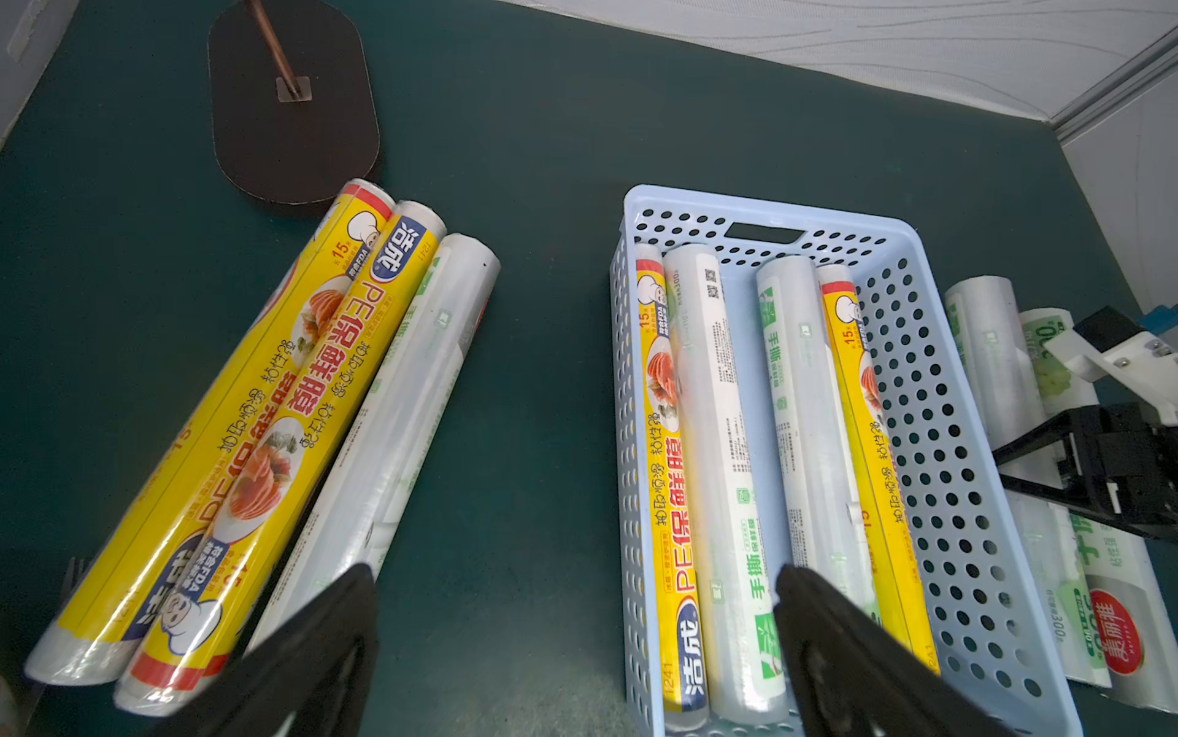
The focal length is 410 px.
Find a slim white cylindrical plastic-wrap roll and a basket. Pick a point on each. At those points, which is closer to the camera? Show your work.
Slim white cylindrical plastic-wrap roll: pixel (742, 648), depth ≈ 24.6 cm
Basket: pixel (996, 651), depth ≈ 27.2 cm
Comparison: 24.6 < 27.2
Closer to the camera: slim white cylindrical plastic-wrap roll
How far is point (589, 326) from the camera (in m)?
0.351
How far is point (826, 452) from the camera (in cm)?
30.1
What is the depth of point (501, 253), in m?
0.357
